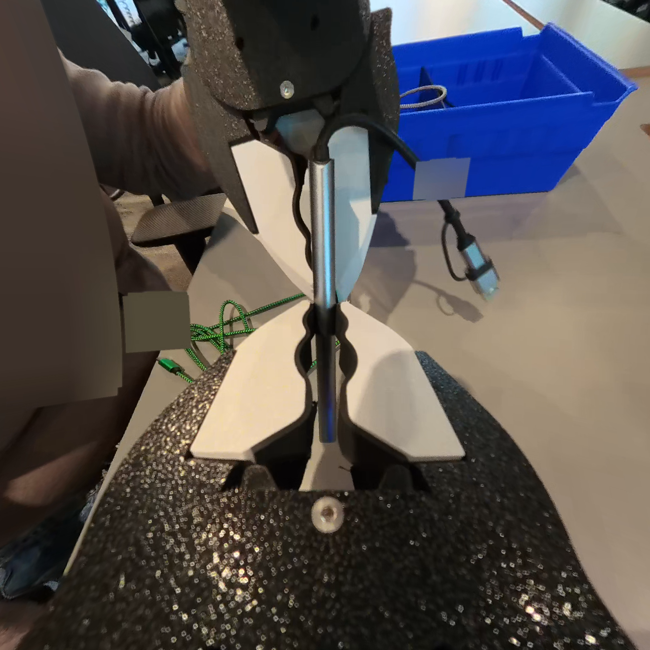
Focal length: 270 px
How far back from the lens is point (201,294)? Use inches. Round it. Leave out the unit. 12
Which is closest to the camera between point (537,347) and point (622,536)? point (622,536)
Is point (232,54) nearer the camera than point (635,601), or is it the reverse? point (232,54)
Could you work out the distance between point (269,101) and point (635,601)? Use inches. Round it. Leave out the unit. 12
How far is point (269,101) from where the picture was taken? Use inches. Round it. Leave out the unit. 5
